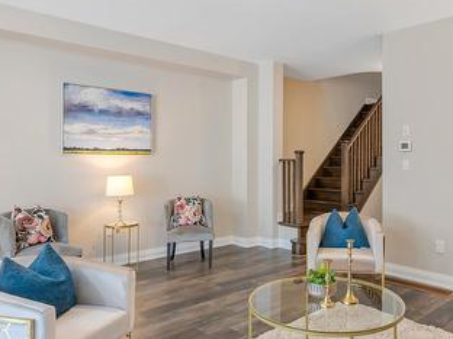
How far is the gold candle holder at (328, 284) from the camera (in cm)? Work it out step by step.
Edge pixels: (327, 260), (327, 308)
Real size ~ 28.7 cm
Size in the image = 308 - 260 = 48 px
Focal length ~ 400 px
Distance = focal length * real size / size in the image = 400 * 28.7 / 48 = 239.2 cm
